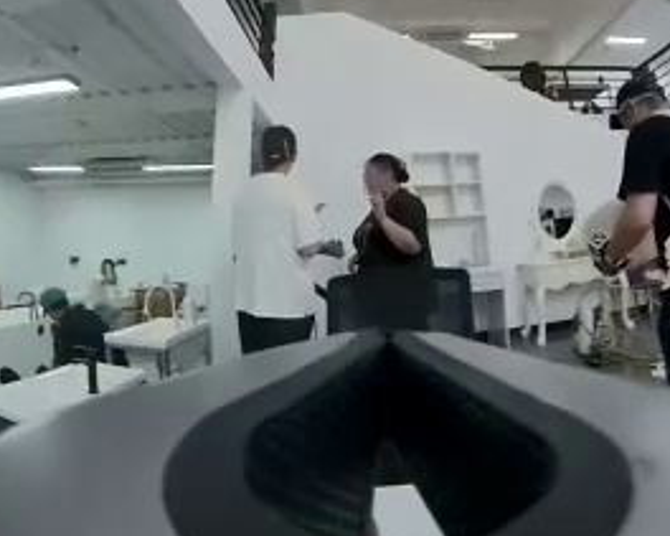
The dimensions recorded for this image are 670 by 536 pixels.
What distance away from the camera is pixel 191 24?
196.7 centimetres

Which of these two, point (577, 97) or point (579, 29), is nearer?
point (577, 97)

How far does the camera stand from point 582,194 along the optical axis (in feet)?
12.50

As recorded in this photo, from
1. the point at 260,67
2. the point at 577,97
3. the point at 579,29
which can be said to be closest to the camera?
the point at 260,67

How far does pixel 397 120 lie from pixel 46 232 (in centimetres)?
692.5

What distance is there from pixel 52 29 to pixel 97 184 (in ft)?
16.68

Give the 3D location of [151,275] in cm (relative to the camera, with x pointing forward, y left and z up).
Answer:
(707.0, 337.9, -25.7)

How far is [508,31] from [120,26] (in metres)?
9.55

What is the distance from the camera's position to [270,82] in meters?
3.82

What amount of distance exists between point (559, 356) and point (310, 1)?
7.17 meters

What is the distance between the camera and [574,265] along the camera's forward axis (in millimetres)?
3484

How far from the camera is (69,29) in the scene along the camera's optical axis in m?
2.30

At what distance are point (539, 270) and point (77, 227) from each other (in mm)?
7619

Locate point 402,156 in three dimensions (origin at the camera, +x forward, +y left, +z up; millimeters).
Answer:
(3796, -687, 1130)

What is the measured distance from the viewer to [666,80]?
538.1 centimetres

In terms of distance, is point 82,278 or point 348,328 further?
point 82,278

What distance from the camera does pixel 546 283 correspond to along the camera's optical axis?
3518 millimetres

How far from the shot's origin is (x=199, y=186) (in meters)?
6.86

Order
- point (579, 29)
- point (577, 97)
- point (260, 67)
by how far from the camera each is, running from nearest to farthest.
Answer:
point (260, 67), point (577, 97), point (579, 29)

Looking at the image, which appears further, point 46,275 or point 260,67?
point 46,275

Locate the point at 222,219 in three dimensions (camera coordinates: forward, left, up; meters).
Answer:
(3.074, 0.907, 0.359)

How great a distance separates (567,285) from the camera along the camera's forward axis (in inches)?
139.69

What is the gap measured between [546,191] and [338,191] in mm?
2288
